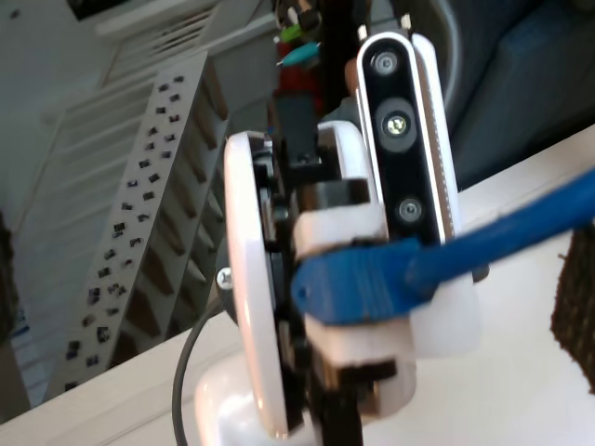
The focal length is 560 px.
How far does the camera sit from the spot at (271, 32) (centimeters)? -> 356.3 cm.
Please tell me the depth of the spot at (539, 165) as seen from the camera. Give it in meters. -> 1.753 m.
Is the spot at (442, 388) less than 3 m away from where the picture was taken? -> Yes.
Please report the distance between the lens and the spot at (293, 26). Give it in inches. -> 121.3 in.
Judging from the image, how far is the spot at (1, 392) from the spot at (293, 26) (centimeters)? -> 230.8 cm.
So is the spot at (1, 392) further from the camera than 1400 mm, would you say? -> Yes.
